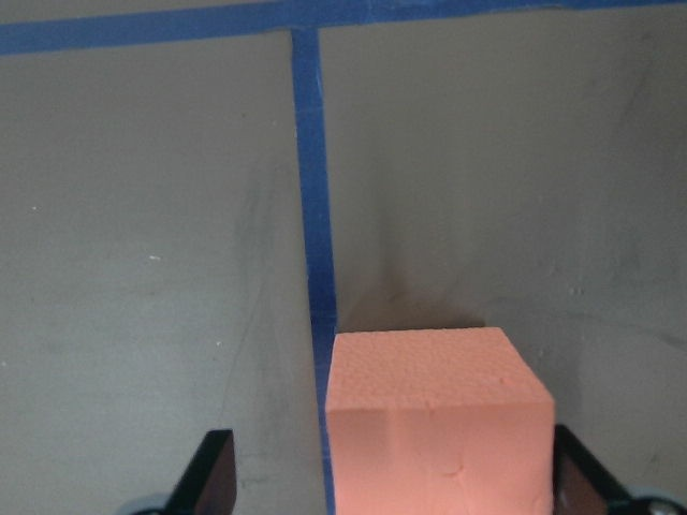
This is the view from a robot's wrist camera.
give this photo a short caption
orange block beside blue tape

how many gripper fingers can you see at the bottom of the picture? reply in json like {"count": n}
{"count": 2}

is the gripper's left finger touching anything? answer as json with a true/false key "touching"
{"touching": false}

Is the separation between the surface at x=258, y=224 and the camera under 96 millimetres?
no

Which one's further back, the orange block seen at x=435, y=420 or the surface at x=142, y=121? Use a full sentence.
Of the orange block seen at x=435, y=420 and the surface at x=142, y=121, the one farther from the camera is the surface at x=142, y=121.

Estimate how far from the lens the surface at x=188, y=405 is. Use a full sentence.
The z-distance from the camera to the surface at x=188, y=405 is 190 millimetres.

